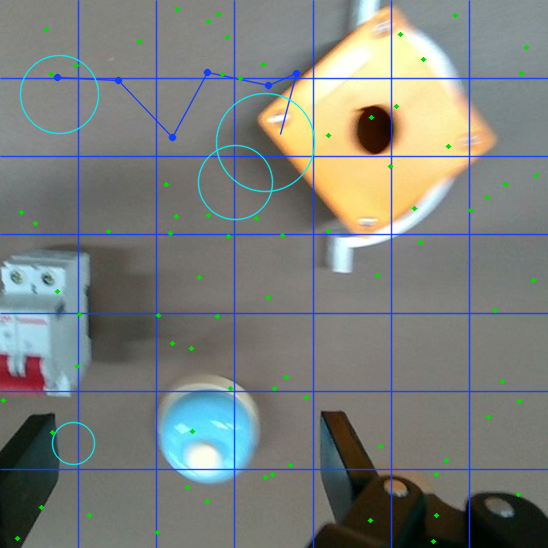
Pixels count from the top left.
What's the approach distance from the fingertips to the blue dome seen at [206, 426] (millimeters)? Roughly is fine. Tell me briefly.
About 123mm along the axis.

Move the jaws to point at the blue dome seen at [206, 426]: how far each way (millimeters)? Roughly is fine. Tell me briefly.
Approximately 4mm right and 63mm down.

